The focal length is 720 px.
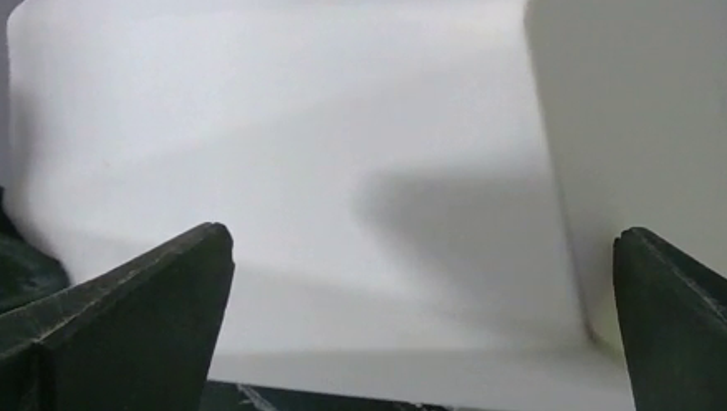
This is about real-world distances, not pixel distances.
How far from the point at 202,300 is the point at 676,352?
0.275 feet

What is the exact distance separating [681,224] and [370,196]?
0.234ft

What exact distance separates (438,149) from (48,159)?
0.694ft

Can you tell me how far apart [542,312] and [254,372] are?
11.9 centimetres

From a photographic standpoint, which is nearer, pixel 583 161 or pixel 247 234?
pixel 583 161

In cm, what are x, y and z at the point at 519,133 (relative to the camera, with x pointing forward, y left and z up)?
(13.8, -3.1, 1.4)

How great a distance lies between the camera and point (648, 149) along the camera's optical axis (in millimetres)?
148

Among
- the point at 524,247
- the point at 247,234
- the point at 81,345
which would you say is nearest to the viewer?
the point at 81,345

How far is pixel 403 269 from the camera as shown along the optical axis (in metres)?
0.169

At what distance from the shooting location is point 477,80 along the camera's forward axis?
14.2 centimetres

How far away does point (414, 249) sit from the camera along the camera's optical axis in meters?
0.165

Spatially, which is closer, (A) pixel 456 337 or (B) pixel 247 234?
(A) pixel 456 337

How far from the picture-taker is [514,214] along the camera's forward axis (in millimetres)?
145

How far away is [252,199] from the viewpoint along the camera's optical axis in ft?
0.680

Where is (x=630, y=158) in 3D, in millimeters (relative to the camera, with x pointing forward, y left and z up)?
(145, -56, 10)

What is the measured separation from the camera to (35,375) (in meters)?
0.086

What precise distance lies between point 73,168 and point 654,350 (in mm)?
244

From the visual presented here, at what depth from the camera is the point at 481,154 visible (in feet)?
0.478

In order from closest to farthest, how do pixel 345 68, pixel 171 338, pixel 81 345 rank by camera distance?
1. pixel 81 345
2. pixel 171 338
3. pixel 345 68

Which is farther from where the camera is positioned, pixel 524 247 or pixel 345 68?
pixel 345 68

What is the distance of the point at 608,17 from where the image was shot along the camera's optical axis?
0.462ft

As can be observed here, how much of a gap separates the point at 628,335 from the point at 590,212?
25 millimetres

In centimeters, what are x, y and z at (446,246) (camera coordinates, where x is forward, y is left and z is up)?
(15.9, -1.9, -0.9)
